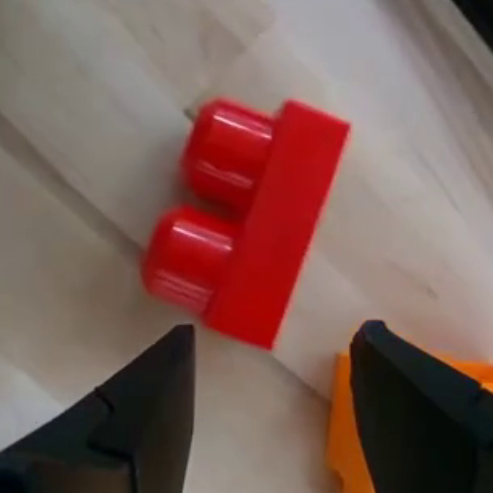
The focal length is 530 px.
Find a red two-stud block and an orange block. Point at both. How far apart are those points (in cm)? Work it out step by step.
Red two-stud block: pixel (261, 159), depth ≈ 13.6 cm
Orange block: pixel (343, 451), depth ≈ 16.5 cm
Gap in the image plane ≈ 9.2 cm
Depth gap = 16.5 − 13.6 = 2.9 cm
Distance = √(gap in the image plane² + depth gap²) = √(9.2² + 2.9²) = 9.6 cm
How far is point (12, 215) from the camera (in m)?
0.148
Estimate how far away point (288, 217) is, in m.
0.135
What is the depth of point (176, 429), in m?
0.082
